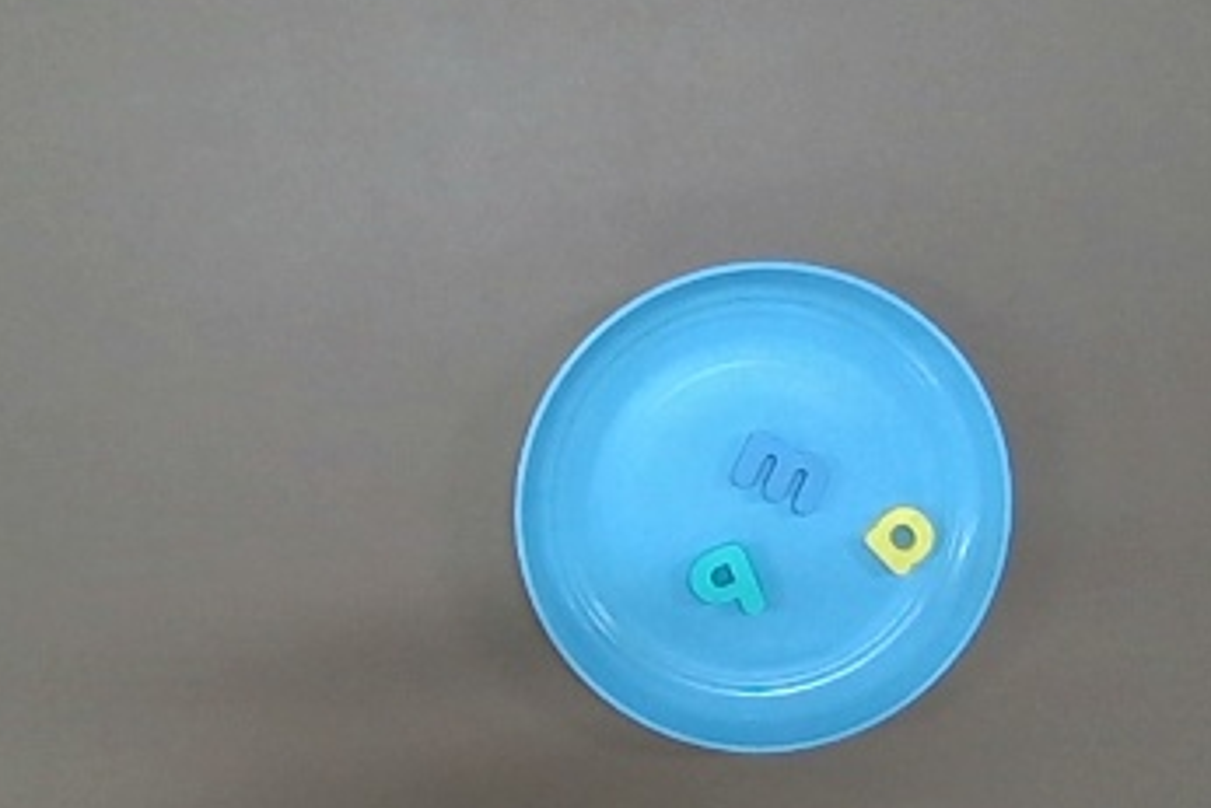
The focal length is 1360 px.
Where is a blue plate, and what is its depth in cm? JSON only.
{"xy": [764, 466], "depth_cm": 55.4}
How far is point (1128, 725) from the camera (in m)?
0.57
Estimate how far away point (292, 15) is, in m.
0.54
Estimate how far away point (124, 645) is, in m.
0.56
